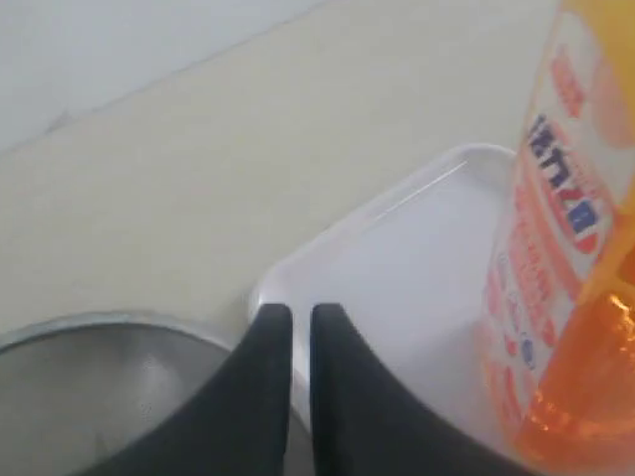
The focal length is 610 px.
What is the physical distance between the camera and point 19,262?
0.402 metres

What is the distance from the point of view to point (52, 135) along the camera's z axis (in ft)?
1.566

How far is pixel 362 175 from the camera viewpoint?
1.330 ft

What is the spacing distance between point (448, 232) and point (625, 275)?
19.1 centimetres

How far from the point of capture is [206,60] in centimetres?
51.8

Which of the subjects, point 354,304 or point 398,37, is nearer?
point 354,304

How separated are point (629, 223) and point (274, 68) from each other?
0.382m

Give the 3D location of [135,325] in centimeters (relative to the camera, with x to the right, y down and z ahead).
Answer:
(-8.0, 3.8, 27.0)

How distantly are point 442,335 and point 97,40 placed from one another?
0.326 metres

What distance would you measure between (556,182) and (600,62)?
4.4cm

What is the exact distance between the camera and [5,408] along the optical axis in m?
0.266

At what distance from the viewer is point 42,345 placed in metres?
0.271

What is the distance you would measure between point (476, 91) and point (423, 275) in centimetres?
16.7

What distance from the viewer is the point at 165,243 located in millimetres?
393

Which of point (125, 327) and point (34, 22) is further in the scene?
point (34, 22)

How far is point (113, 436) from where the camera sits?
26.4 centimetres

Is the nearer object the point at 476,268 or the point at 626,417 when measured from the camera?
the point at 626,417

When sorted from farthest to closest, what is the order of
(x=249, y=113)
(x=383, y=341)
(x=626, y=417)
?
1. (x=249, y=113)
2. (x=383, y=341)
3. (x=626, y=417)

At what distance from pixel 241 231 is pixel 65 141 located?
18.7 centimetres

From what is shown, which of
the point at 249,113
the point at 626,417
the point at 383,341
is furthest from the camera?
the point at 249,113

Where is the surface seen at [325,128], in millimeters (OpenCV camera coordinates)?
(6, -80, 440)

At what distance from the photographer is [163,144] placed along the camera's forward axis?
458 mm

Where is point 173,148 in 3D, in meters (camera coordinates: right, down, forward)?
(-0.108, -0.067, 0.453)
